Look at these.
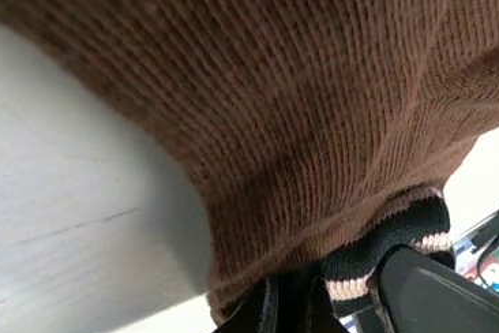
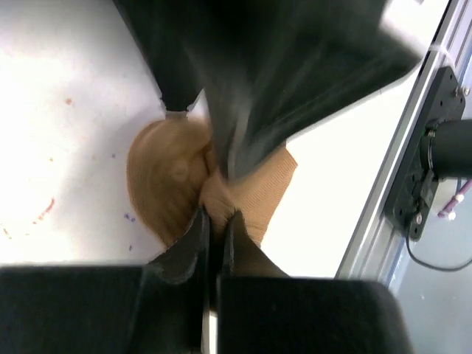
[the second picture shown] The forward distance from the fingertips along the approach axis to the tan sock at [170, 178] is 0.5 inches.
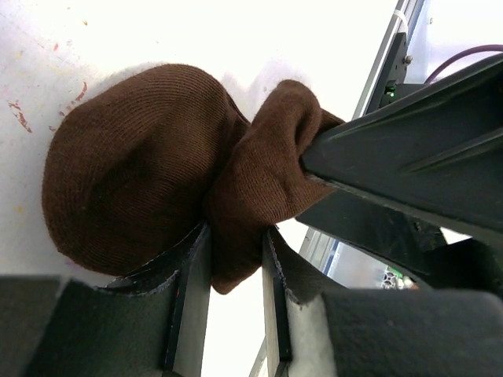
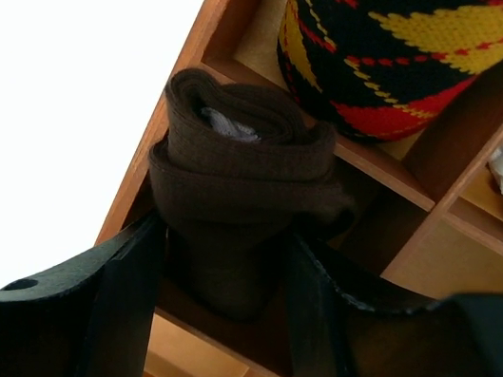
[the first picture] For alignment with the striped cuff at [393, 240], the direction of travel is right.
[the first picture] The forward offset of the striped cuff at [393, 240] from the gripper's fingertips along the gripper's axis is 0.4 inches.
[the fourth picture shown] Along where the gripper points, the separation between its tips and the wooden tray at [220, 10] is 0.9 inches.
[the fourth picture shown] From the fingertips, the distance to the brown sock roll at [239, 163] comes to 2.2 inches.
